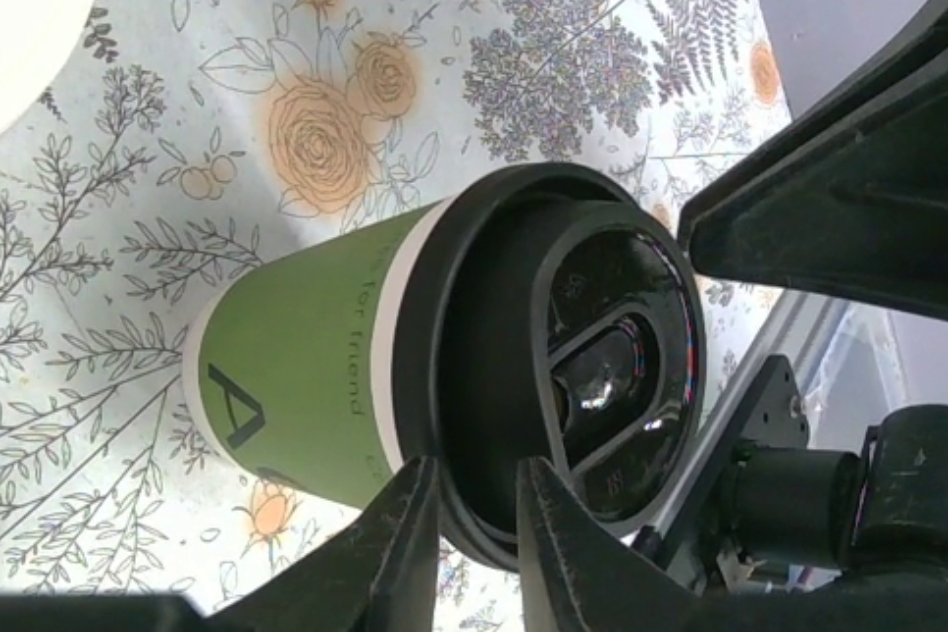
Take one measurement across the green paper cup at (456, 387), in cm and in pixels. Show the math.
Physical size ≈ 11.8 cm
Endpoints: (250, 470), (691, 293)
Apparent size = √((691 - 250)² + (470 - 293)²) = 475 px
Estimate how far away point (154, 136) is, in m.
0.235
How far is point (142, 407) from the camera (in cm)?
23.0
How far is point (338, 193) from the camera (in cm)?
28.2
